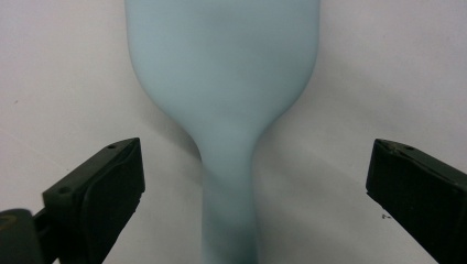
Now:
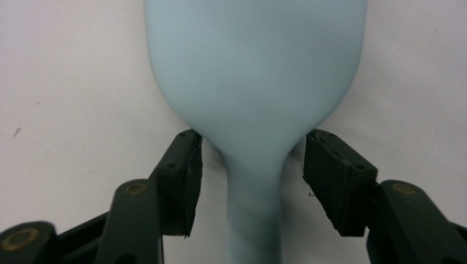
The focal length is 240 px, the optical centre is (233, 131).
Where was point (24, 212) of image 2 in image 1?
out of view
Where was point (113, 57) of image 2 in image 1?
[95, 58]
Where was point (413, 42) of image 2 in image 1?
[367, 46]
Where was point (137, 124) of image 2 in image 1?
[116, 122]
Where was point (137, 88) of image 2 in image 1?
[117, 87]
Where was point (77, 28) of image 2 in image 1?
[60, 30]
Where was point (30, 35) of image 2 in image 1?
[12, 37]
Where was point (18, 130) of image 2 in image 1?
out of view
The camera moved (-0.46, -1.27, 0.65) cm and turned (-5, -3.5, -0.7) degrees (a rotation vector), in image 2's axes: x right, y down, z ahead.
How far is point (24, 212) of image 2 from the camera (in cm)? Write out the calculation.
In image 1: out of view, so can't triangulate
Depth ≈ 12.4 cm
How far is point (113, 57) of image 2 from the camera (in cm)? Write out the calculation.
In image 1: (95, 58)
Lens distortion: small
Without the rotation = (95, 58) rotated by (5, 3.5, 0.7) degrees = (111, 36)
Disparity in y = 36 − 57 = -21 px
Pixels from centre = 36 − 131 = -95 px
Depth = (focal length × move down − pixels from centre × move ahead) / disparity = (240 × (-1.27) − (-95) × 0.65) / (-21) = (-304.8 − (-61.75)) / (-21) = -243.05 / (-21) = 11.6 cm
